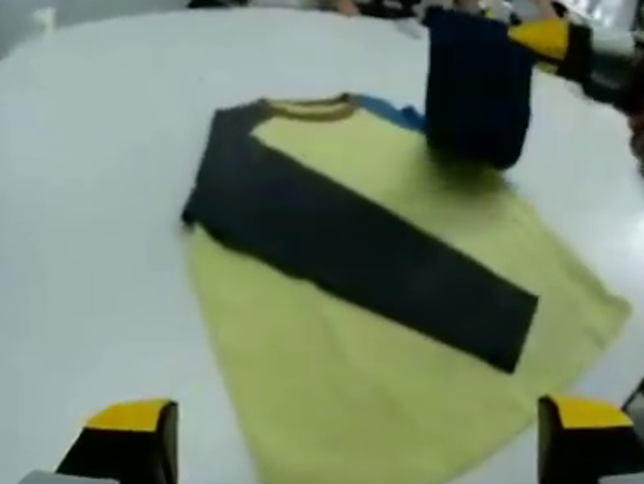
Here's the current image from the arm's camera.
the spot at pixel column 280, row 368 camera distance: 0.213 meters
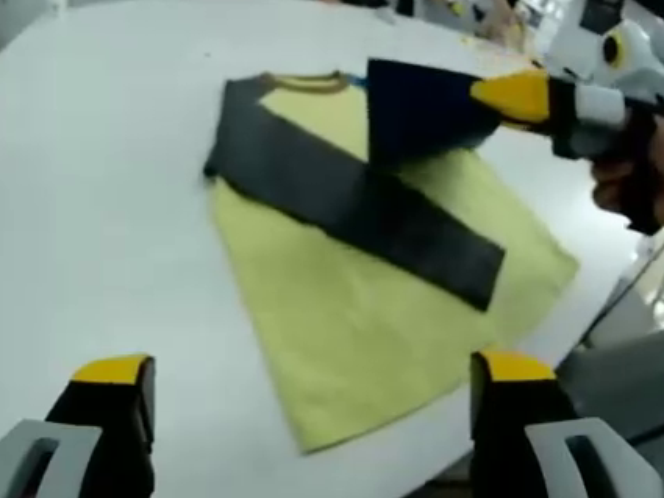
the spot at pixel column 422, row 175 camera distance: 0.366 meters
